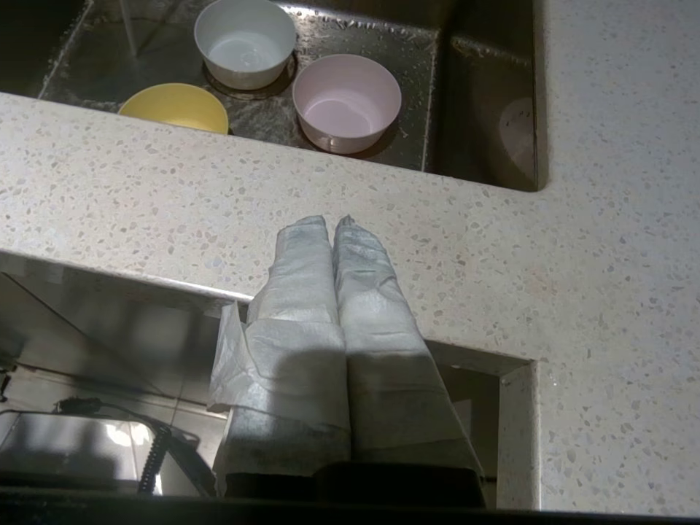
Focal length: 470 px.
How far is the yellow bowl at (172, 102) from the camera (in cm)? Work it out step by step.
True size ~ 10.7 cm
Endpoints: (133, 96), (226, 112)
Size in the image = sqrt((226 - 133)**2 + (112 - 96)**2) = 94 px
Depth = focal length * true size / size in the image = 470 * 10.7 / 94 = 53.5 cm
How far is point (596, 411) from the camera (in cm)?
22.2
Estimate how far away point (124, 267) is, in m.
0.245
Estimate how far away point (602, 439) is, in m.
0.217
